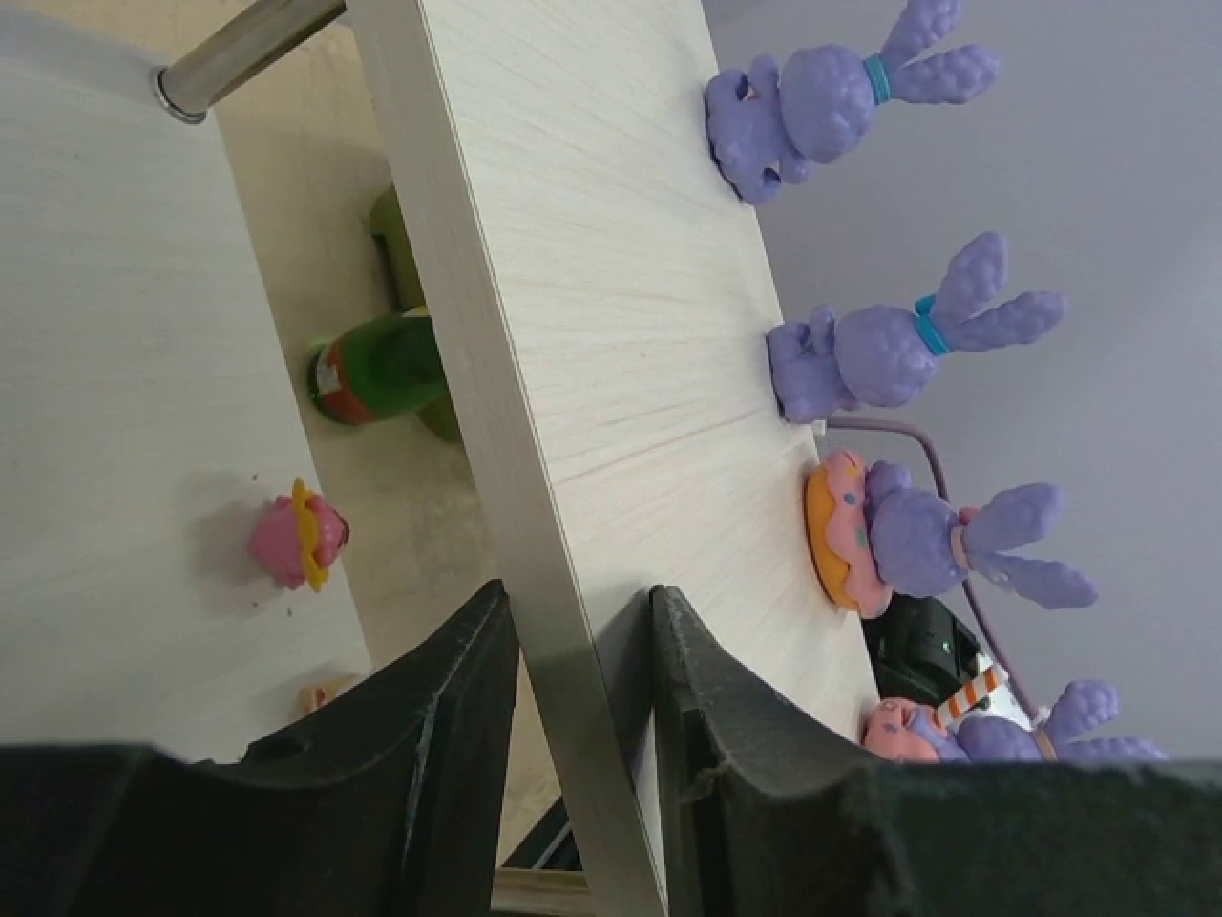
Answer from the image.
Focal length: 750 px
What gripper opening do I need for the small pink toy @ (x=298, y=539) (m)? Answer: 0.043
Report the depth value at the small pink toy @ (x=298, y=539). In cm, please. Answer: 38.8
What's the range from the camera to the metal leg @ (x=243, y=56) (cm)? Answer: 36.6
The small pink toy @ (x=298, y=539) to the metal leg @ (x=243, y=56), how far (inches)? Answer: 9.6
